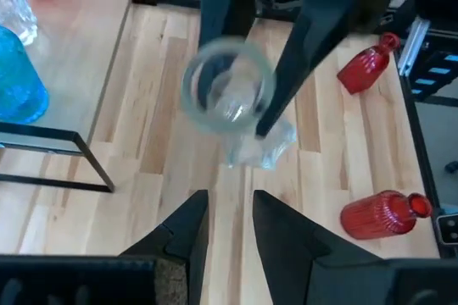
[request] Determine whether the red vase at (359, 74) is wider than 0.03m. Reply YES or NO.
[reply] YES
